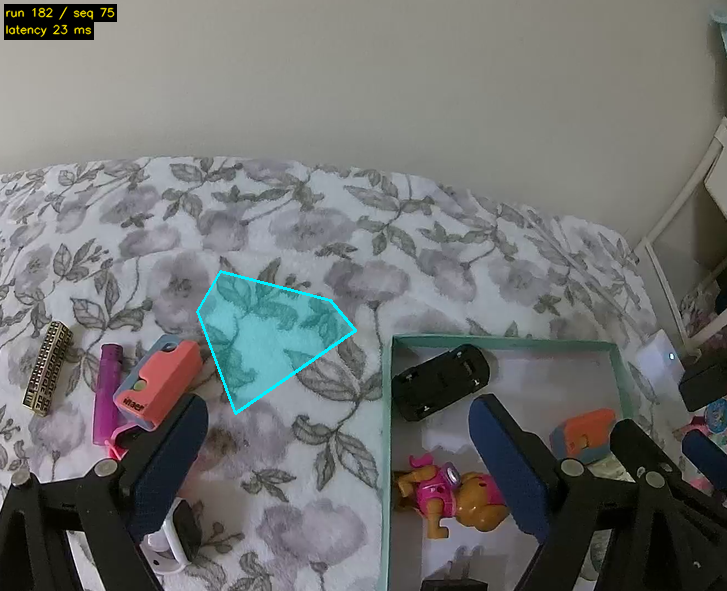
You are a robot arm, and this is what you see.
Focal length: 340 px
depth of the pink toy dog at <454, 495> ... 0.171 m
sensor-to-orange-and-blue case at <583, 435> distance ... 0.206 m
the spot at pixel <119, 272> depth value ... 0.242 m
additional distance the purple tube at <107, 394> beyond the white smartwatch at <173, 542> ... 0.054 m
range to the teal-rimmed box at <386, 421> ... 0.192 m
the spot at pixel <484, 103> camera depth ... 0.309 m
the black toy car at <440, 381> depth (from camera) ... 0.210 m
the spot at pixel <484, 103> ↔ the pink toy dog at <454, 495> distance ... 0.362 m
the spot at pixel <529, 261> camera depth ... 0.327 m
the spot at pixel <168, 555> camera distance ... 0.134 m
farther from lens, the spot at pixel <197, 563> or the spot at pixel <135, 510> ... The spot at pixel <197, 563>
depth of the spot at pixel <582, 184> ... 0.367 m
